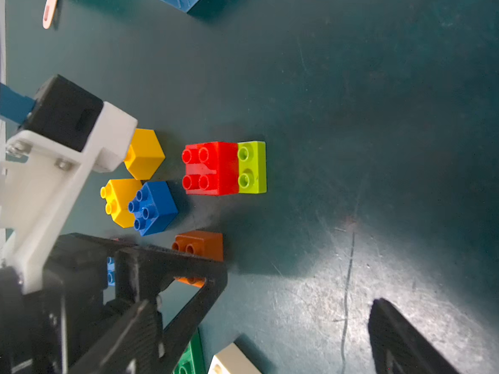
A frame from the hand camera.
Q1. Which way should a virtual pan shift the view, left or right, so that the yellow brick seen at (144, 154) drifts toward the centre?
A1. Left.

Q2. In the camera's view, which direction should the gripper travel to get farther from the yellow brick seen at (144, 154), right or left?
A2. Right.

